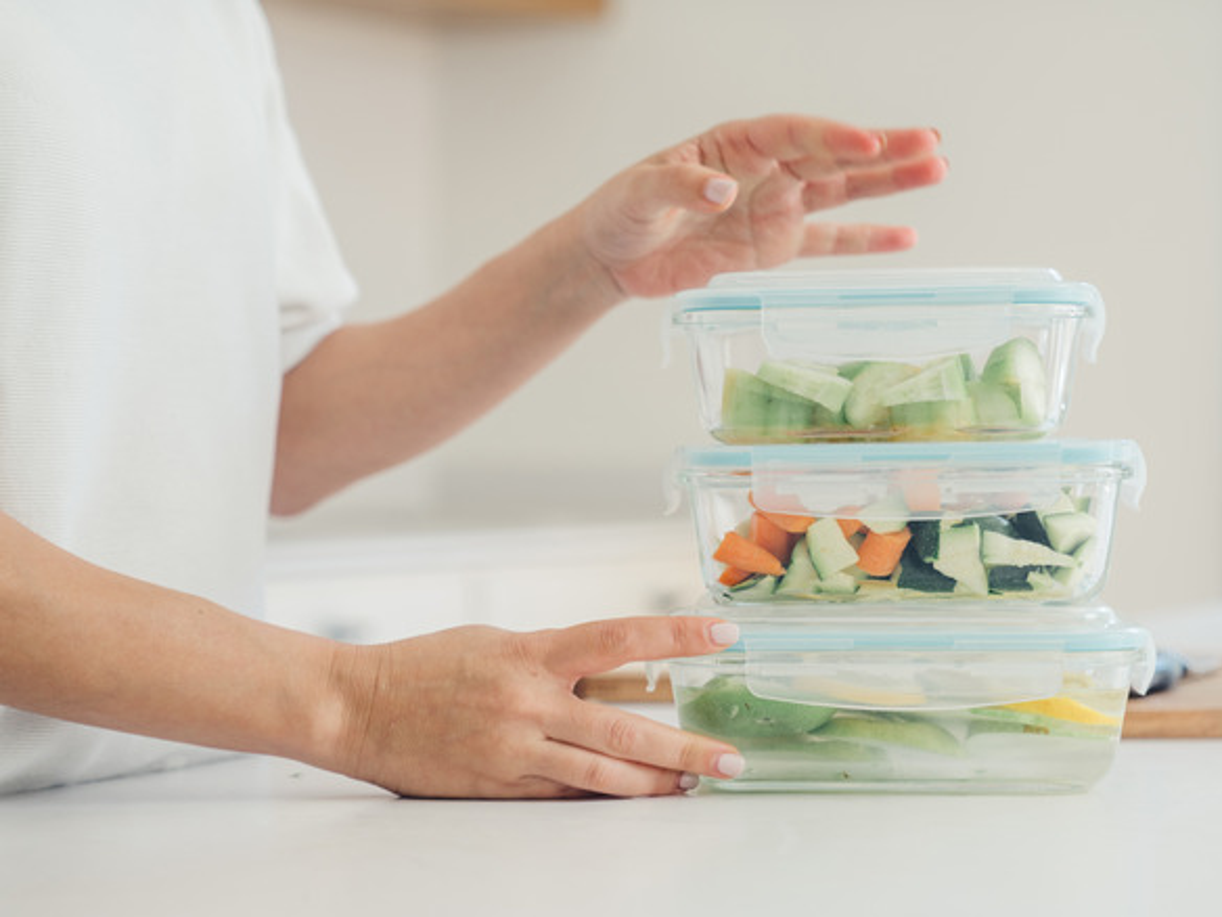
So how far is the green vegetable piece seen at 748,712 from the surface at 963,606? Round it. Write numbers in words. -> Nine centimetres.
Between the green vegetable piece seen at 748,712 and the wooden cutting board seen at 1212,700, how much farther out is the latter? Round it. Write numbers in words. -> Nineteen centimetres.
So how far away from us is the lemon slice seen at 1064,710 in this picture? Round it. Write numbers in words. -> One hundred centimetres.
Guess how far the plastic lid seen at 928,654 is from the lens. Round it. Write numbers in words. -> Ninety-nine centimetres.
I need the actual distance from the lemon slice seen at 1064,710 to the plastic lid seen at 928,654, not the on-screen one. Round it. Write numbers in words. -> Six centimetres.
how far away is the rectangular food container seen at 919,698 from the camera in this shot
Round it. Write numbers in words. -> Ninety-nine centimetres.
